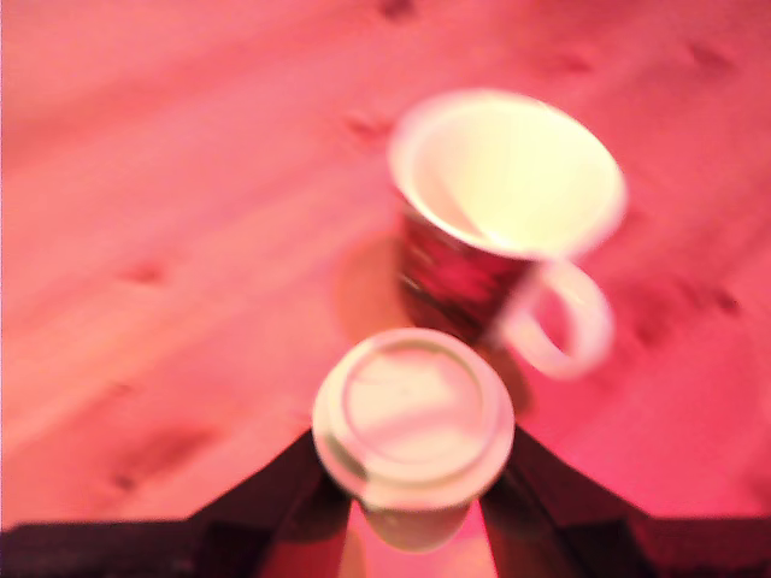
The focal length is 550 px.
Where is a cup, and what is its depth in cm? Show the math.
Position in the image: (413, 428)
Opposite edges: (351, 493), (483, 360)
Apparent span = sqrt((483 - 351)^2 + (493 - 360)^2) = 187 px
Actual span: about 3.2 cm
Distance from the camera = focal length * actual span / apparent span = 550 * 3.2 / 187 = 9.4 cm
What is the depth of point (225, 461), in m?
0.208
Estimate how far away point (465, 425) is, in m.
0.092
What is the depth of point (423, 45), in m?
0.372
